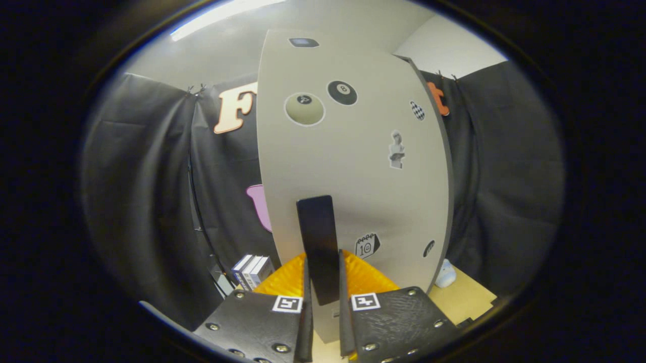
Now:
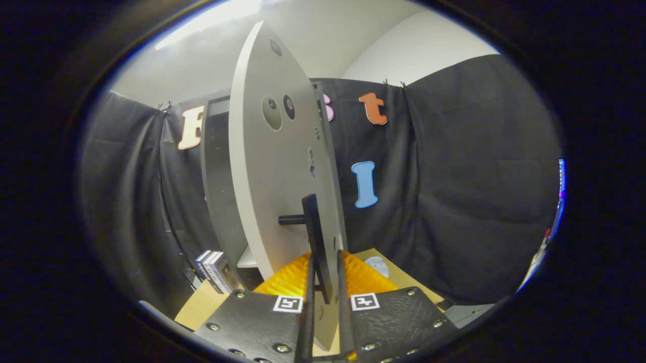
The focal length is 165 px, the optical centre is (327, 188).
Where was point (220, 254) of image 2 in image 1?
[264, 260]
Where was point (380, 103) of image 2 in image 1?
[440, 93]
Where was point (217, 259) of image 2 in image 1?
[261, 267]
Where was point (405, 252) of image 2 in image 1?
[457, 253]
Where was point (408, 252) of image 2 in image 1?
[460, 253]
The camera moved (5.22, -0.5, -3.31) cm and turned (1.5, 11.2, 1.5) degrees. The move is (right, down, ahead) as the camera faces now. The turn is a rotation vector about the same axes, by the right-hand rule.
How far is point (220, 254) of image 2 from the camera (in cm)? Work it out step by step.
Same point in image 1: (264, 260)
Lens distortion: too large to triangulate
Depth by eye ≈ 18.2 cm
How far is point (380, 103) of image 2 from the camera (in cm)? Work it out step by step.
Same point in image 1: (440, 93)
Lens distortion: too large to triangulate
Depth by eye ≈ 26.4 cm
